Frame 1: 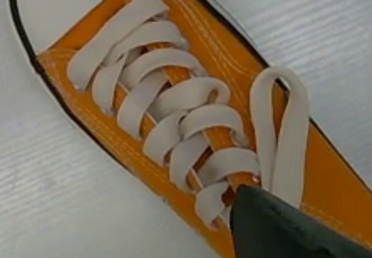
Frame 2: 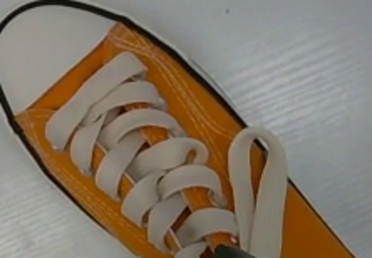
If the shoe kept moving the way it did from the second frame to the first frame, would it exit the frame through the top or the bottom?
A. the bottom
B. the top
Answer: B.
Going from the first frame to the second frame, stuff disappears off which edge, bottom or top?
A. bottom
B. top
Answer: A.
